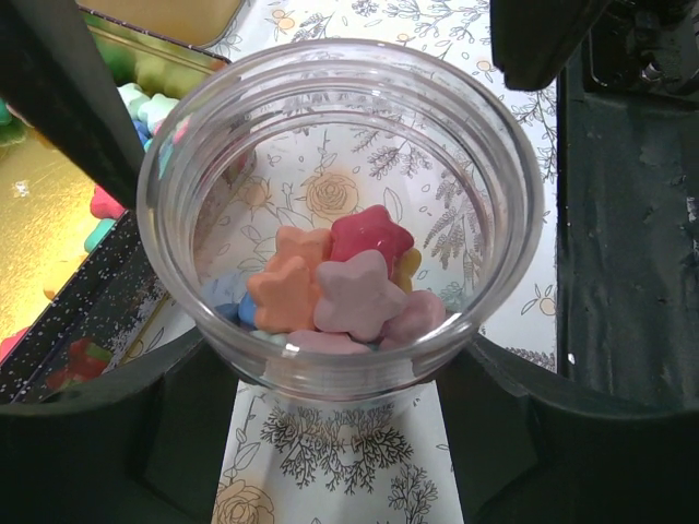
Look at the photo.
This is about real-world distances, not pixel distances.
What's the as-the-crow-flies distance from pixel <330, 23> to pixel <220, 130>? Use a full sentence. The actual distance between pixel <330, 23> and pixel <220, 130> is close to 23.0 cm.
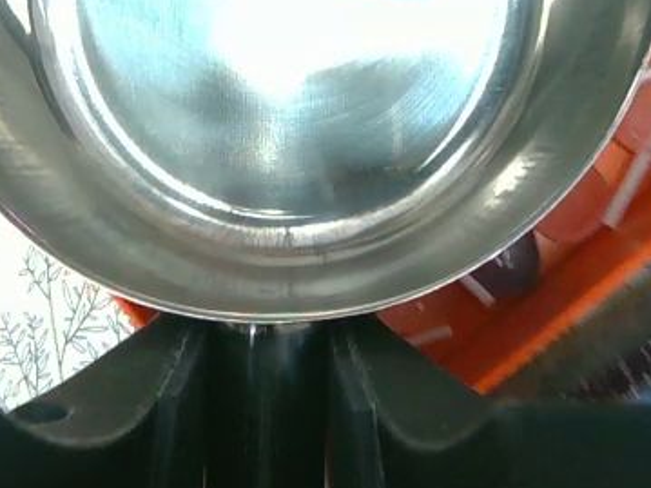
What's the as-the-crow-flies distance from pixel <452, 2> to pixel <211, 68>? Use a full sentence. The actual distance between pixel <452, 2> and pixel <211, 68> is close to 4.5 cm.
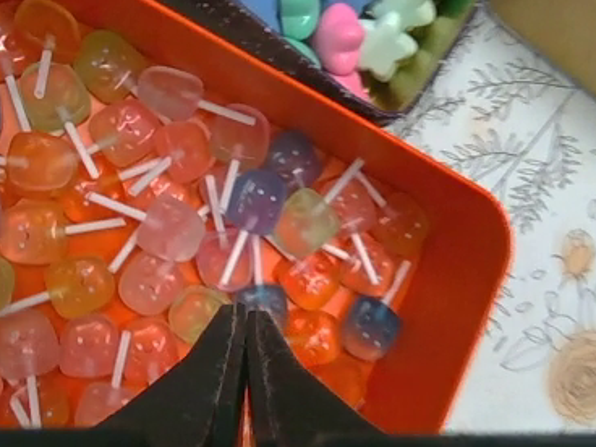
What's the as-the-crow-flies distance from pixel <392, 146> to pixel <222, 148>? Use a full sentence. The actual distance between pixel <392, 146> and pixel <222, 148> is close to 6.0 cm.
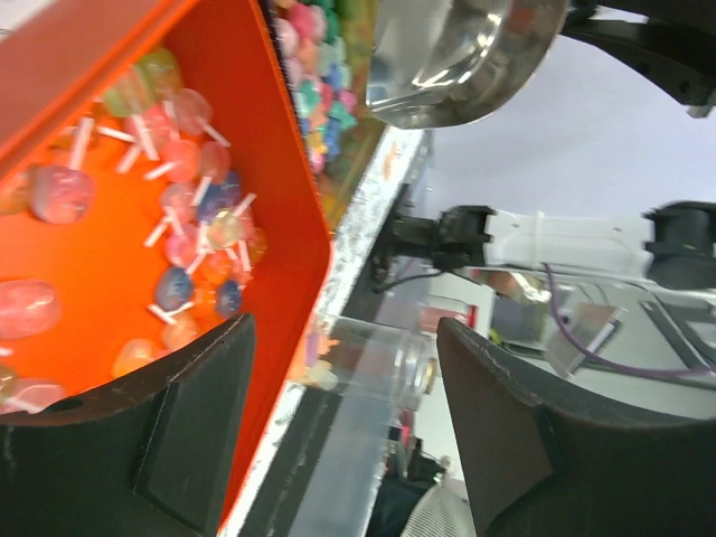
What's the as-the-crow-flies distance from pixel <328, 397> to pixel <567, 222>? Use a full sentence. The actual distance between pixel <328, 397> and pixel <567, 222> is close to 37.6 cm.
